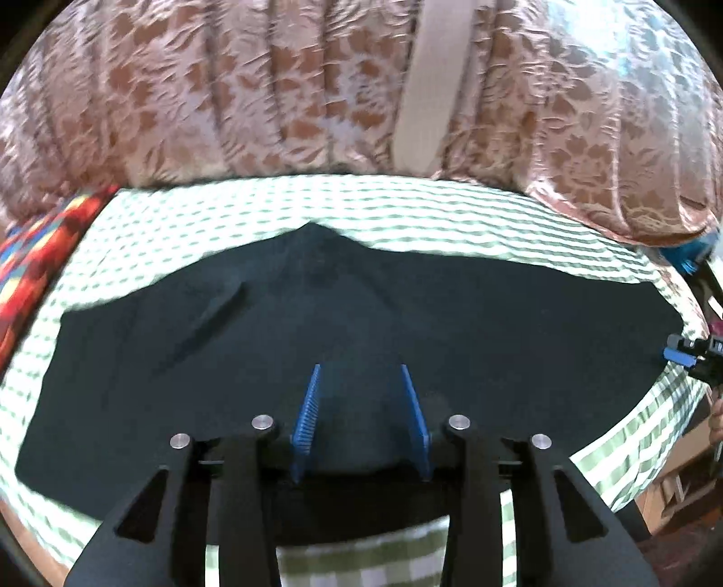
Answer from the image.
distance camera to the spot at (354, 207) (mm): 368
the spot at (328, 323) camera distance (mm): 192
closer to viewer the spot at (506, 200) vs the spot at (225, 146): spot at (225, 146)
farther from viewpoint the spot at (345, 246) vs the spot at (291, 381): spot at (345, 246)
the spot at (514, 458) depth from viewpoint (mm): 63
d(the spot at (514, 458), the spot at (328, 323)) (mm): 149
